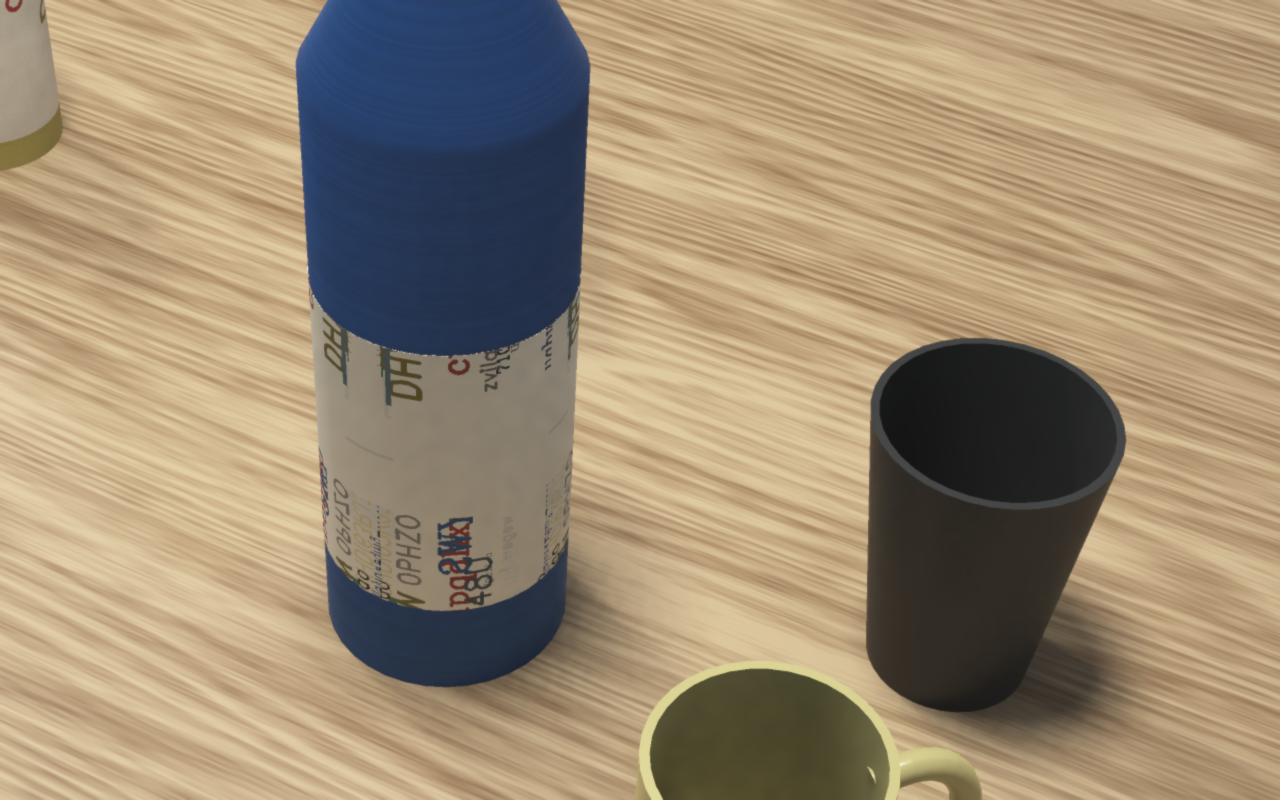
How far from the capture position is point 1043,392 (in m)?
0.745

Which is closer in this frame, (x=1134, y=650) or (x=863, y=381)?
(x=1134, y=650)

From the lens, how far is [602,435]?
865 millimetres

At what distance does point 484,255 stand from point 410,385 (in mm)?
56

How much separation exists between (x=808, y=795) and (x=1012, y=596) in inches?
4.18

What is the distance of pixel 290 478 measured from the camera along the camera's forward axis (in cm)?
83.6

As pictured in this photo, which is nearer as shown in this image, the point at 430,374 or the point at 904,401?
the point at 430,374

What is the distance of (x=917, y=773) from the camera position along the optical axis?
627mm

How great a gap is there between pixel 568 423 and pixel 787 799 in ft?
0.476

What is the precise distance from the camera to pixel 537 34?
2.017 feet

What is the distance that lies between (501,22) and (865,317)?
36.1 cm

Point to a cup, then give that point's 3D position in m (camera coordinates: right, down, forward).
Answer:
(963, 552), at (0.106, 0.050, 0.700)

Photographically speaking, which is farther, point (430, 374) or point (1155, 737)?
point (1155, 737)

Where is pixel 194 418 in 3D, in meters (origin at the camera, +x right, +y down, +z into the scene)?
(-0.179, 0.007, 0.859)

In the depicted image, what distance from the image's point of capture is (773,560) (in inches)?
32.18

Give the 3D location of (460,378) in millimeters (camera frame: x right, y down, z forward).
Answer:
(-56, -7, 665)

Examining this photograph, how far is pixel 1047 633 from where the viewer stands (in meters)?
0.797

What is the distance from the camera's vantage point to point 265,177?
0.984 metres
